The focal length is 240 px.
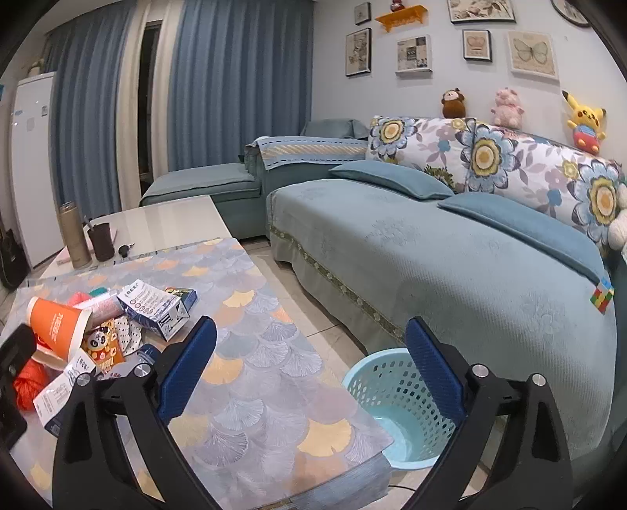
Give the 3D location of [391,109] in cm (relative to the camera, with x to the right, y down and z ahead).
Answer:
(55.8, -104.0, 144.7)

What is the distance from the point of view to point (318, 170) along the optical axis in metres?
1.266

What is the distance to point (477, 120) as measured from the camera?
79.5cm

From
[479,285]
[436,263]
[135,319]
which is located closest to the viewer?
[135,319]

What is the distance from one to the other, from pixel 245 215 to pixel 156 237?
78.7 cm

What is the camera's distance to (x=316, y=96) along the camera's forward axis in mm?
2183

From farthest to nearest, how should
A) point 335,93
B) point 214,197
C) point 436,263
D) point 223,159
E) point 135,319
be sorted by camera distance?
point 223,159 > point 335,93 > point 214,197 > point 436,263 > point 135,319

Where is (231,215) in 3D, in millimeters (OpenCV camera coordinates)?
(-487, -229, 1356)

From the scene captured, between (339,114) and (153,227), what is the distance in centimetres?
188.9

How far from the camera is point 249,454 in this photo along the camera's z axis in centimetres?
16.6

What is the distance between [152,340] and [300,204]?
75.7 centimetres

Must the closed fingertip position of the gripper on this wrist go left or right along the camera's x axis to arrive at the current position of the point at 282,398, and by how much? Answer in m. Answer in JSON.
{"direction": "left", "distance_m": 0.036}

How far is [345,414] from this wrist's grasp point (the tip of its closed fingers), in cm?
15.9

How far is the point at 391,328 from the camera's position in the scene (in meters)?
0.605

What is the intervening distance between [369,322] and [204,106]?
228.3cm

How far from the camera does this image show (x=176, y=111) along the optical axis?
170.0cm

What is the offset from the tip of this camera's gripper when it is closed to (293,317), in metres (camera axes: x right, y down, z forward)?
(-0.080, 0.211, 0.798)

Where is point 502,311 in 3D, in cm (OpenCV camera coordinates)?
(34.8, 10.5, 33.7)

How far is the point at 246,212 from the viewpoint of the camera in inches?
54.73

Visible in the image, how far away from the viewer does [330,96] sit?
1.979 metres

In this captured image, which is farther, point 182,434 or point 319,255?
point 319,255

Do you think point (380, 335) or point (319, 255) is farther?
point (319, 255)

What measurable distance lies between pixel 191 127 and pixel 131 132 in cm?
60.7

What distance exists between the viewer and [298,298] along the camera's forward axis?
1.040 metres

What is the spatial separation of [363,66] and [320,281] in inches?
69.87

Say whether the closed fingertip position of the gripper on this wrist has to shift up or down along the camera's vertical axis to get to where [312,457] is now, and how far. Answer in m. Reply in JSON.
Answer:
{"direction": "down", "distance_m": 0.153}

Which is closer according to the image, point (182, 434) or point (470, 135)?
point (182, 434)
